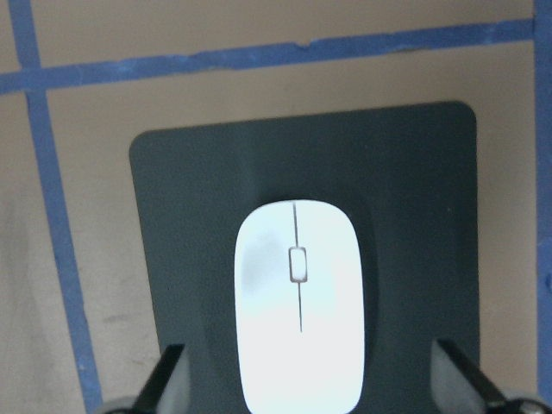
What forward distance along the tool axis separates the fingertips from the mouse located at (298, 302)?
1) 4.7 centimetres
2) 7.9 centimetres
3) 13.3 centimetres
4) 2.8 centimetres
4

